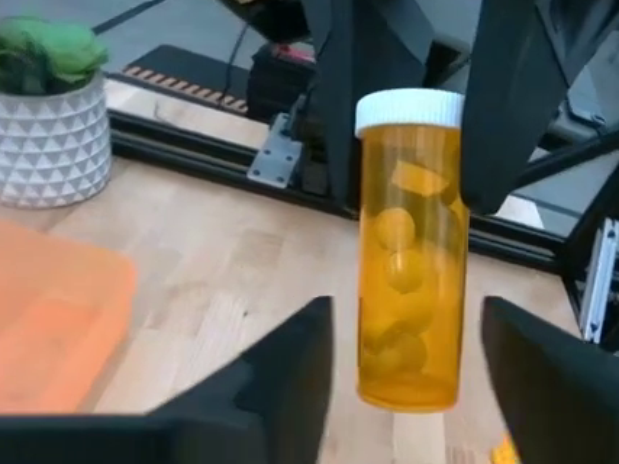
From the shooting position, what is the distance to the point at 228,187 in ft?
1.993

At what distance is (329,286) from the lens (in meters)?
0.512

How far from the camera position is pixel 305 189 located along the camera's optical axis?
1.982 ft

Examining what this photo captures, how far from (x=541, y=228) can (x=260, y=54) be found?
184.1 centimetres

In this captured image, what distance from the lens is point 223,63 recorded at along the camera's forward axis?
9.537 feet

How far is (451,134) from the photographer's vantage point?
0.088 metres

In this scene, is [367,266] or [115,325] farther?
[115,325]

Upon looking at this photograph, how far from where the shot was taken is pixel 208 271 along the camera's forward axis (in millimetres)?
495

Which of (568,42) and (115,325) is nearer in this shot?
(568,42)

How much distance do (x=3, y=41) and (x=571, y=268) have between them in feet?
2.204

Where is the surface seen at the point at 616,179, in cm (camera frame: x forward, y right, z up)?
(51.5, 36.4, 6.3)

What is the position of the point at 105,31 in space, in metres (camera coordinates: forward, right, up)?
(2.883, -1.173, 1.166)

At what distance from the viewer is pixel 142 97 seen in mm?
717

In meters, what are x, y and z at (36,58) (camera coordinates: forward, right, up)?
(0.443, -0.237, 0.152)

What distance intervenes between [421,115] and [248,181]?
1.719 ft

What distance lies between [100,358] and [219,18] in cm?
349.9

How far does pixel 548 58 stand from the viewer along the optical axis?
0.090 meters

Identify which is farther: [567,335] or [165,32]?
[165,32]

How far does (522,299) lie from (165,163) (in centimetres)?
47.5

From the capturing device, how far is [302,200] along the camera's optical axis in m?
0.604

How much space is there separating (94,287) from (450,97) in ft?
1.325

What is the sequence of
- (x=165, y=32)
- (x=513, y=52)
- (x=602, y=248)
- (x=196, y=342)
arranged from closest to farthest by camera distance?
(x=513, y=52), (x=196, y=342), (x=602, y=248), (x=165, y=32)

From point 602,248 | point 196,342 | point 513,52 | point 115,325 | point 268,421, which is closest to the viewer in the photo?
point 268,421
